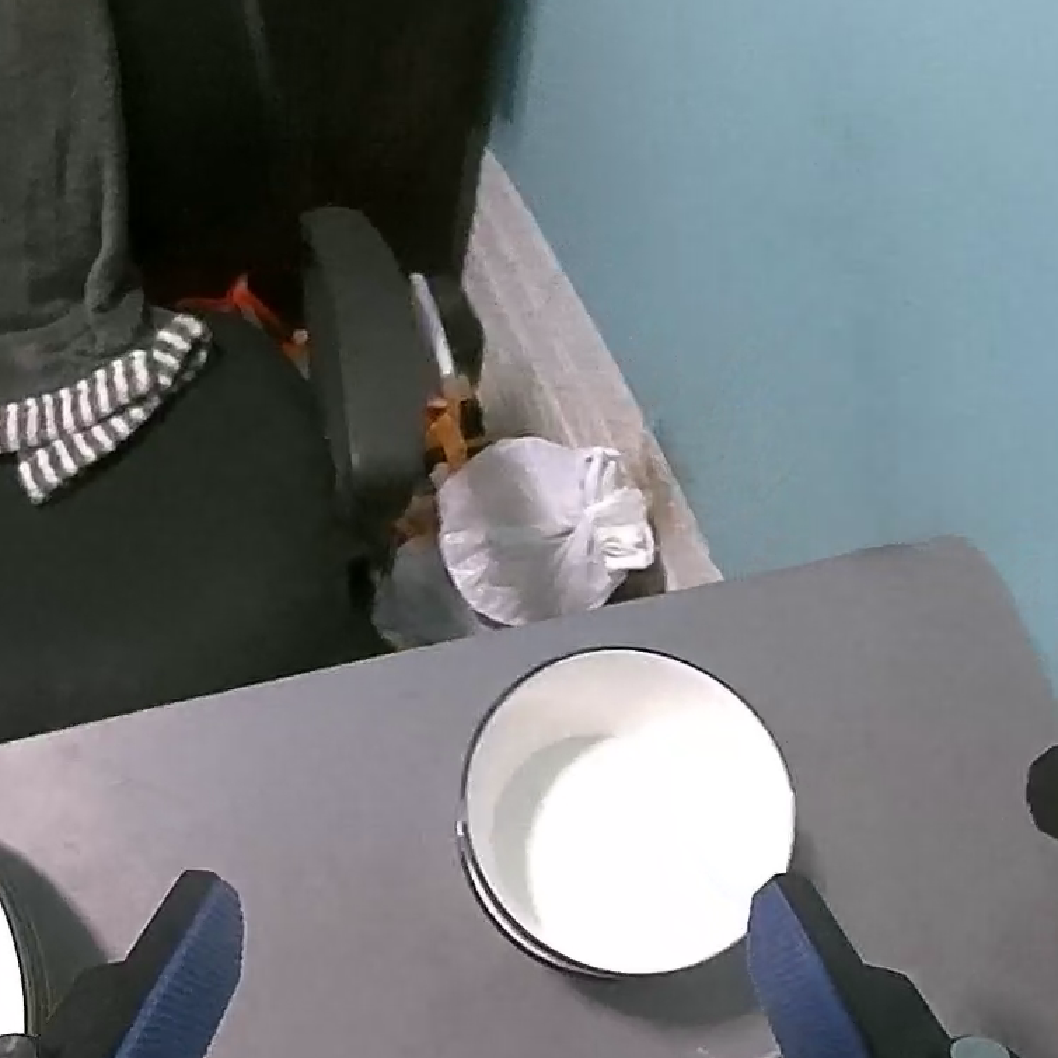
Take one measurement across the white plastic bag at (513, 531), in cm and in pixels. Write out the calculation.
True span ≈ 20.2 cm
Edges: (441, 546), (647, 505)
Span in the image = √((647 − 441)² + (546 − 505)²) = 210 px
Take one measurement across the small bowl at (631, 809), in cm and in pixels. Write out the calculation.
True span ≈ 11.8 cm
Edges: (627, 649), (627, 974)
Span in the image = 974 − 649 = 325 px
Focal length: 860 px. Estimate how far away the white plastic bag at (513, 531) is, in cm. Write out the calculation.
Depth = focal length × true span / span in the image = 860 × 20.2 / 210 = 82.7 cm
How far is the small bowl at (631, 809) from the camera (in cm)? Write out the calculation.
Depth = focal length × true span / span in the image = 860 × 11.8 / 325 = 31.2 cm
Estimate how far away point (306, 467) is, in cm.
65.7
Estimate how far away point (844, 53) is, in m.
0.404
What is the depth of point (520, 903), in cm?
30.3
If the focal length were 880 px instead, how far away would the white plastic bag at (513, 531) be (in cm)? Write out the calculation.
Depth = focal length × true span / span in the image = 880 × 20.2 / 210 = 84.6 cm
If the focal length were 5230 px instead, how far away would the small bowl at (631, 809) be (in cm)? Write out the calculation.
Depth = focal length × true span / span in the image = 5230 × 11.8 / 325 = 189.9 cm
